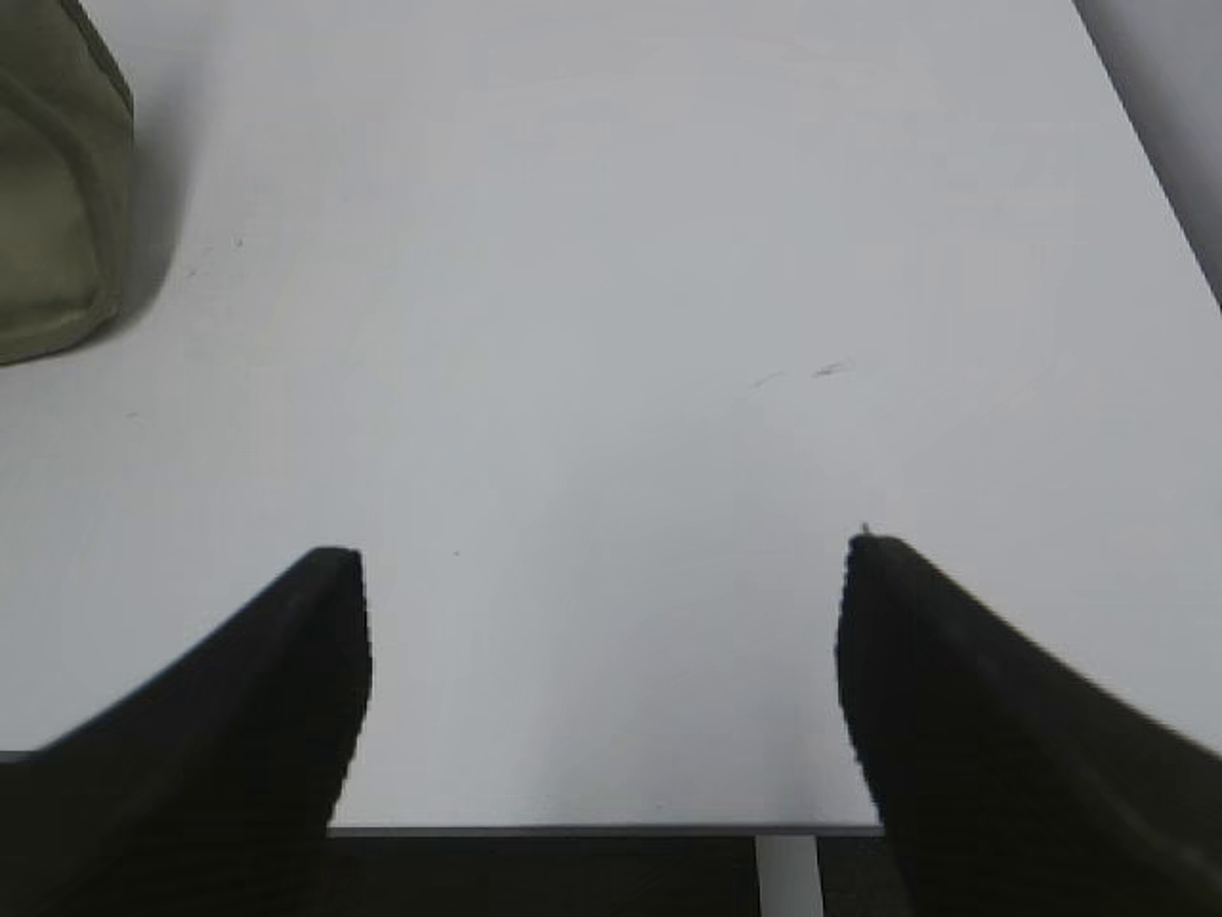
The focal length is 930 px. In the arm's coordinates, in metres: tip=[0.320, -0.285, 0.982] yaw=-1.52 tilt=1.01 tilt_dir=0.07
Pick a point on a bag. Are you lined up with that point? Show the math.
Bag: at (65, 96)
Spot straight below the gripper: (623, 872)
Error right in the image: about -0.196 m
Error up in the image: about 0.249 m
Image right, in the arm's axes = (cos(yaw), sin(yaw)) = (cos(-1.52), sin(-1.52)) = (0.051, -0.999)
Image up, in the arm's axes = (-sin(yaw), cos(yaw)) = (0.999, 0.051)
Move = error right * image right + error up * image up = -0.196 * (0.051, -0.999) + 0.249 * (0.999, 0.051) = (0.239, 0.209) m
Target = tip + move = (0.320, -0.285) + (0.239, 0.209) = (0.559, -0.076) m
Length of the move = sqrt(0.239^2 + 0.209^2) = 0.317 m
Lined up (within 0.02 m)? 0.317 >= 0.02, so no
